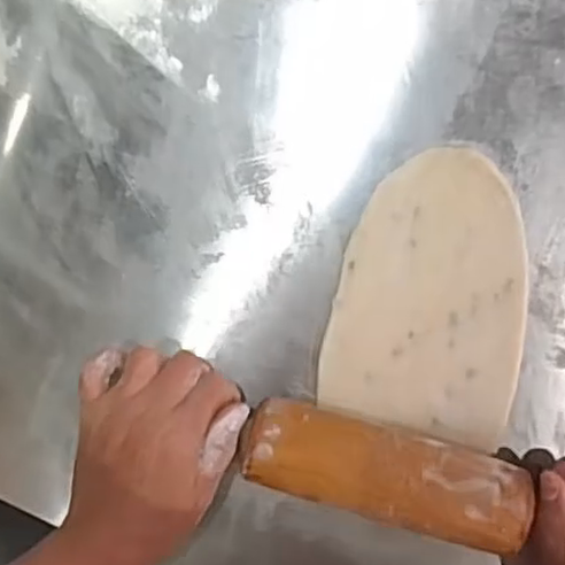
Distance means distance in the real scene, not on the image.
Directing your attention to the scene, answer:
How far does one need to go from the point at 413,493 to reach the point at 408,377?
0.078 m

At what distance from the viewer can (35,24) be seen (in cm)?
49.8

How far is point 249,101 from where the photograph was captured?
0.488 metres

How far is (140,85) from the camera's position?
49.7cm

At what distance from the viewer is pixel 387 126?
1.593 ft

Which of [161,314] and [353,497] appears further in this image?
[161,314]

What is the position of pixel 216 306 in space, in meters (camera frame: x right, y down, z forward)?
(-0.043, 0.015, 0.496)

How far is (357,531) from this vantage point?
514mm

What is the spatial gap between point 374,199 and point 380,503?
18.5 cm

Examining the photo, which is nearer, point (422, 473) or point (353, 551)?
point (422, 473)

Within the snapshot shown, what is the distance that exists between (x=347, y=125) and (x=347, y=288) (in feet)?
0.343

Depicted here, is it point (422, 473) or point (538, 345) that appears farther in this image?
point (538, 345)

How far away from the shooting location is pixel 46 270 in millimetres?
512

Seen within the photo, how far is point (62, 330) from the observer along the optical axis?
0.514m

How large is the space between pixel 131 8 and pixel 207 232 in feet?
0.506

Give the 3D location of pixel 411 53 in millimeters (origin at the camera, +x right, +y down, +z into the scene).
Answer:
(82, -145, 480)

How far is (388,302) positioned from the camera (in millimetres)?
487

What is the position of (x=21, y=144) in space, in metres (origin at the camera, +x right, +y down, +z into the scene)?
(-0.174, -0.093, 0.506)

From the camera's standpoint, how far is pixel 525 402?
0.489 meters

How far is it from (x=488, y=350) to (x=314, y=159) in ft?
0.543

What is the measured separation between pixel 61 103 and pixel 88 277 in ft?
0.381
